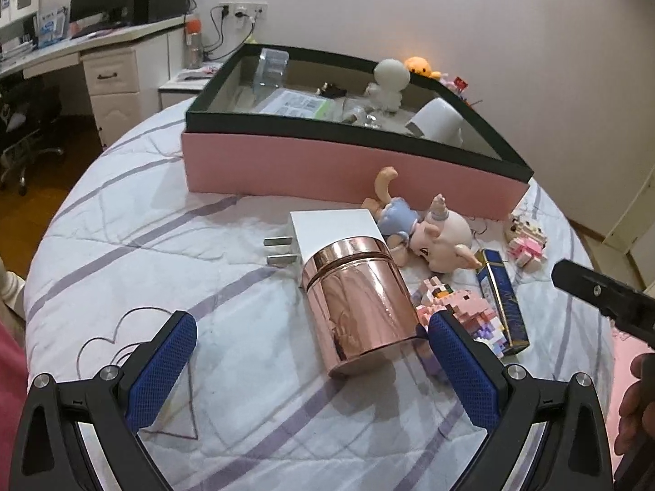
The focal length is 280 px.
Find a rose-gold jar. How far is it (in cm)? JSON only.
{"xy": [360, 301], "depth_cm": 10.7}
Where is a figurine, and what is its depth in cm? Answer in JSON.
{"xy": [390, 73], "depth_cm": 29.4}
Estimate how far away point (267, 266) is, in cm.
14.9
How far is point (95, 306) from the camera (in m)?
0.11
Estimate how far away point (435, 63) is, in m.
1.12
